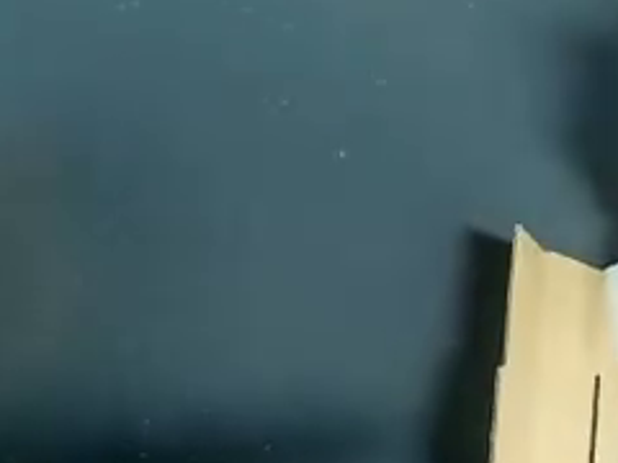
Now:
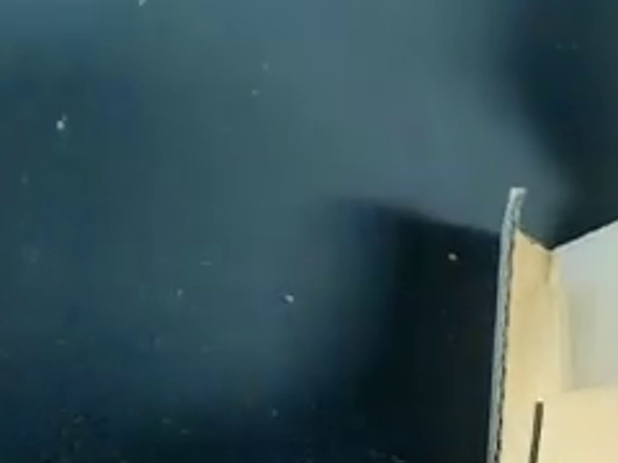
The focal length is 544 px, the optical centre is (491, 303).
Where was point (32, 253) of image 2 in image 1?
[315, 225]
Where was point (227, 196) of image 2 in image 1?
[433, 207]
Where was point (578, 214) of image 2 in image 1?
out of view
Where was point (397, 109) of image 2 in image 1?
[519, 162]
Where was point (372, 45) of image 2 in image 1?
[504, 119]
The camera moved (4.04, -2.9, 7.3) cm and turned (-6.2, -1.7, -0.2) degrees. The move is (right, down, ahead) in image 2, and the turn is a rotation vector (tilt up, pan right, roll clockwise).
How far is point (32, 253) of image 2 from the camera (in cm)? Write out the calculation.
Same point in image 1: (315, 225)
Lens distortion: too large to triangulate
Estimated depth ≈ 7.5 cm
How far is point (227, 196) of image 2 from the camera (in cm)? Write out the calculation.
Same point in image 1: (433, 207)
Lens distortion: too large to triangulate
Estimated depth ≈ 10.1 cm
